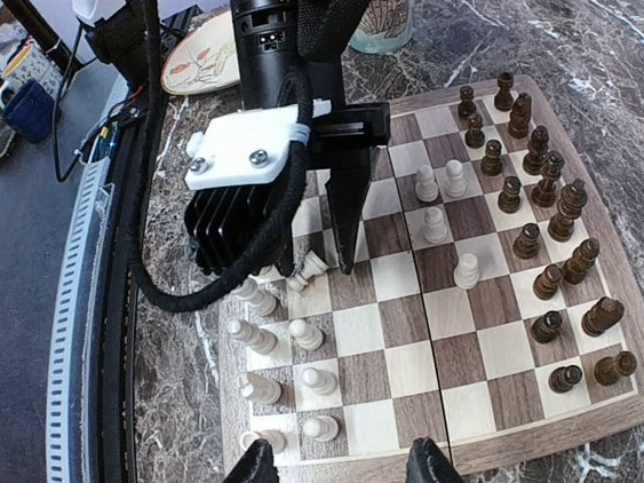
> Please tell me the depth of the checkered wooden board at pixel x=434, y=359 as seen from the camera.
22 cm
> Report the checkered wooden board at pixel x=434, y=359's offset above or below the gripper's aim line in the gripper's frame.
6 cm down
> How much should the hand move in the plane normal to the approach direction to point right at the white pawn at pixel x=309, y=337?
2 cm to the left and 5 cm down
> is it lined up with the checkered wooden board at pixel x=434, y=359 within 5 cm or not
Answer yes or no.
no
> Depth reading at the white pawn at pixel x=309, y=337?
23 cm
